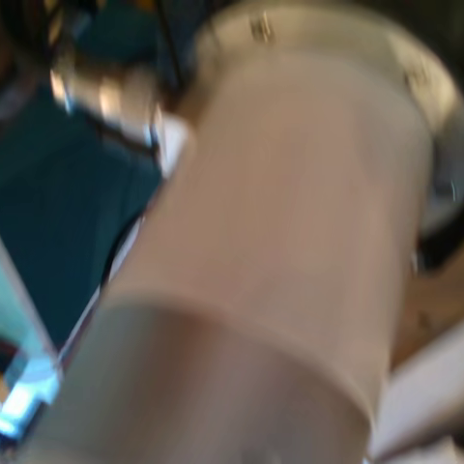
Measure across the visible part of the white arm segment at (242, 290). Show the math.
Real size ≈ 8.0 cm
Endpoints: (138, 237), (388, 366)
Size in pixels = √((388 - 138)² + (366 - 237)²) = 281 px
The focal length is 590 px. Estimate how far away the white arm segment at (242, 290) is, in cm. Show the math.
Distance = focal length × real size / size in pixels = 590 × 8.0 / 281 = 16.8 cm
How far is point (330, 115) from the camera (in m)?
0.182
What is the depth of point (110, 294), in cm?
16.3
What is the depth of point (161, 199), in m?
0.181
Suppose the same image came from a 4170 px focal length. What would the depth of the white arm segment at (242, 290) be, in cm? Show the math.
Distance = focal length × real size / size in pixels = 4170 × 8.0 / 281 = 118.7 cm
